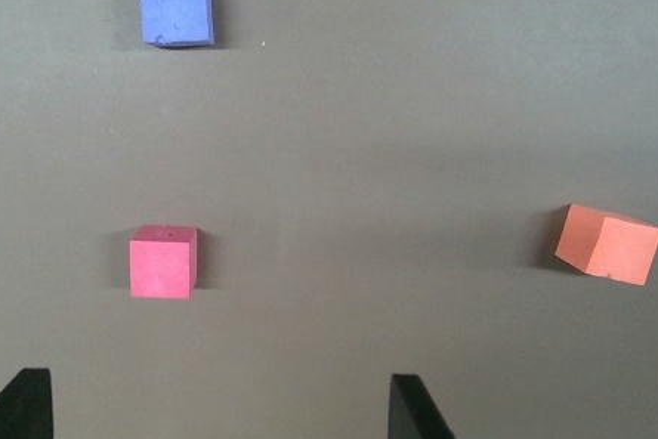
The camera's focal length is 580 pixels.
Determine whether the pinkish-red block at (161,250) is narrower than 10 cm. Yes
If I'm looking through this camera, how far away is the pinkish-red block at (161,250)? ~56.5 cm
